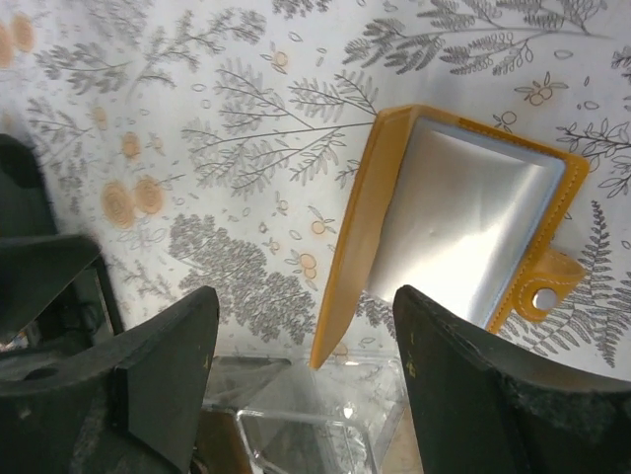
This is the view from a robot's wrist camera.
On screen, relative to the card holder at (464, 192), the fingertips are lower.
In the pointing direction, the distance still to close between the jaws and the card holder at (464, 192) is 59mm.
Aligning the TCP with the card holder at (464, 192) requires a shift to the right.
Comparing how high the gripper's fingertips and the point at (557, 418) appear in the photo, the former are higher.
